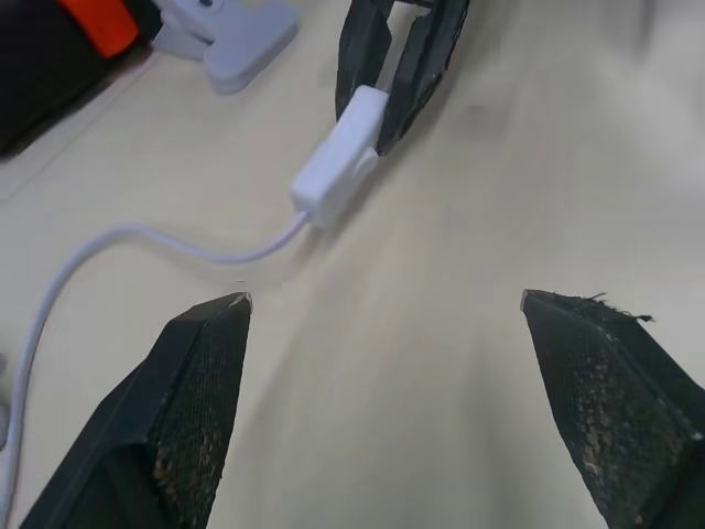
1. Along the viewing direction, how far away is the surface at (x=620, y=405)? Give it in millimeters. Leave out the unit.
68
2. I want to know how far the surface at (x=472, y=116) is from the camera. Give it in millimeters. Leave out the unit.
211
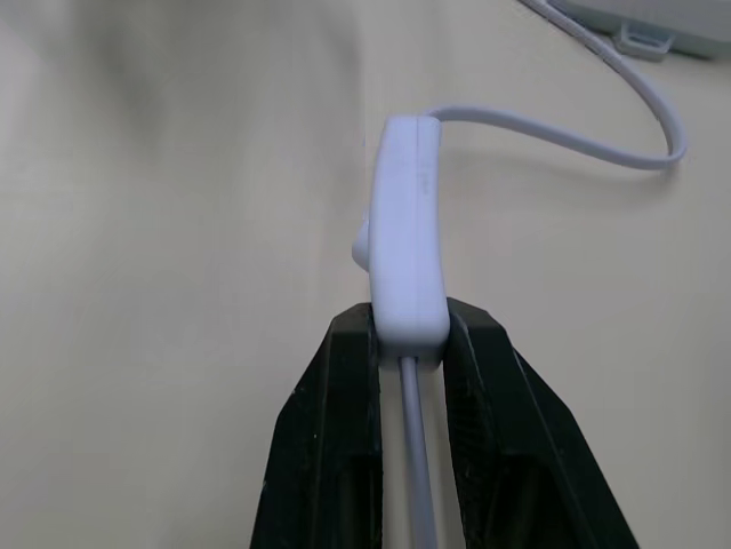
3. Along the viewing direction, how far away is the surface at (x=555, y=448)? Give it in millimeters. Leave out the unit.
61
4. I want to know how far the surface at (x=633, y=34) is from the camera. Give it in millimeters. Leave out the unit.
207
